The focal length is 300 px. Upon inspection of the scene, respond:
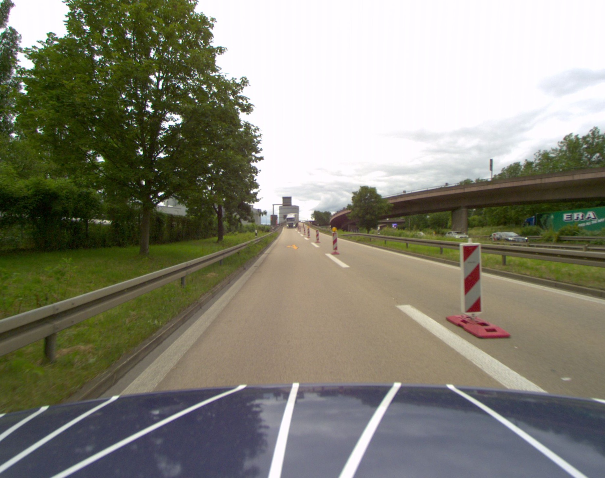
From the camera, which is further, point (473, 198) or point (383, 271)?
point (473, 198)

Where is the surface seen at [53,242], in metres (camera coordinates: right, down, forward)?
(-10.63, 0.13, 12.61)

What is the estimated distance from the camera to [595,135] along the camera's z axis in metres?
64.1

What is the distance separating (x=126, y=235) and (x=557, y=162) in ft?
298

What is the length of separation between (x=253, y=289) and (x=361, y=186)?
3953 centimetres

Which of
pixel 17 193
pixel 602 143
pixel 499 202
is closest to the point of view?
pixel 17 193

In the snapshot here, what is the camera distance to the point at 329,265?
13.6 m

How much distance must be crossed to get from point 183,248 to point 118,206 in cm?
508

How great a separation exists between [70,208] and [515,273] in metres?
16.0

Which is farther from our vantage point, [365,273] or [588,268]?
[365,273]

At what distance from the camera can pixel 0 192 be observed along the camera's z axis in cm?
1016

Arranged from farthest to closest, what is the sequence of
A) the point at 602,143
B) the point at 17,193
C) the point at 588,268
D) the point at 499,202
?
the point at 602,143 → the point at 499,202 → the point at 17,193 → the point at 588,268

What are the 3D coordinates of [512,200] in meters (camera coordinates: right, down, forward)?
(30.99, -5.73, 44.91)

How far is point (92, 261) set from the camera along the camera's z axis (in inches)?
428

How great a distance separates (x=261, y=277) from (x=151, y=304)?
184 inches

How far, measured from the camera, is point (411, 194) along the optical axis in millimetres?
52668

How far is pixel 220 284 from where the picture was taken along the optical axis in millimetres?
8480

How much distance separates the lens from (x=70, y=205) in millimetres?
13384

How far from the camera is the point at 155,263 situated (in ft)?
38.9

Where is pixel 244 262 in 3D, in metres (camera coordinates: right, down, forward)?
(-2.49, 1.01, 12.77)

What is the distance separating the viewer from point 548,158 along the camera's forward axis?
248 ft

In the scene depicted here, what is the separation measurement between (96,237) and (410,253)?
1674 centimetres

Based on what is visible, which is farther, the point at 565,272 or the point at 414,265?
the point at 414,265
